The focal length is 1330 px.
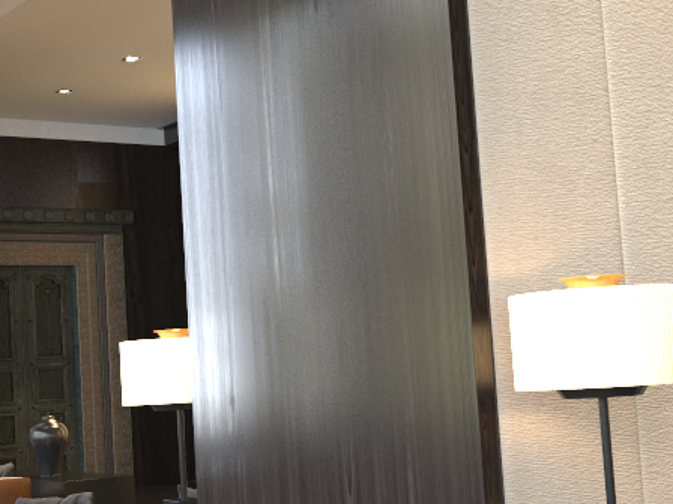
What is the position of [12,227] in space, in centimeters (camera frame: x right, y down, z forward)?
(-374, -29, 1518)

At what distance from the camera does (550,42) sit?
341 cm

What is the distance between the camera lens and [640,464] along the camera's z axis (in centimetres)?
344

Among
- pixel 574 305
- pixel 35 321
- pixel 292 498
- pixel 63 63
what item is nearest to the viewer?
pixel 574 305

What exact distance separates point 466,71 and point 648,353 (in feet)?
2.77

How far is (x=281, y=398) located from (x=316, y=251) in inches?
17.3

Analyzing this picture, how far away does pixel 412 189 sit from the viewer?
327 cm

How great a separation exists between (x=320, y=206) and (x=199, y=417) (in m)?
0.88

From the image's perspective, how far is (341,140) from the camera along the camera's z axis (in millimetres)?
3494

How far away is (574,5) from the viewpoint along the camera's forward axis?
3481 millimetres

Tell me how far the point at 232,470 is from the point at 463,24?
4.91ft

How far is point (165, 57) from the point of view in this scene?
42.7 feet

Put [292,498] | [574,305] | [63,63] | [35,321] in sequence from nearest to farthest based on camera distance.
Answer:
[574,305]
[292,498]
[63,63]
[35,321]

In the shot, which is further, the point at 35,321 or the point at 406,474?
the point at 35,321

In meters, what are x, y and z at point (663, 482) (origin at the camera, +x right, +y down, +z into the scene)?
(0.84, 0.59, 3.48)

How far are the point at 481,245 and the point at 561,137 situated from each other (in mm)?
409

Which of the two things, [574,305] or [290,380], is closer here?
[574,305]

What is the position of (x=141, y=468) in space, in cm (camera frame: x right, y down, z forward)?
(-234, 261, 1588)

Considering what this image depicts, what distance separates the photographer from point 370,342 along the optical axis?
3.39 meters

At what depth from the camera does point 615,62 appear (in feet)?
11.7

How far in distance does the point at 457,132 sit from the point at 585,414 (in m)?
0.78

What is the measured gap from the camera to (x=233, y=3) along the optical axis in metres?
3.91

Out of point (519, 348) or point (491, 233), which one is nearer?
point (519, 348)
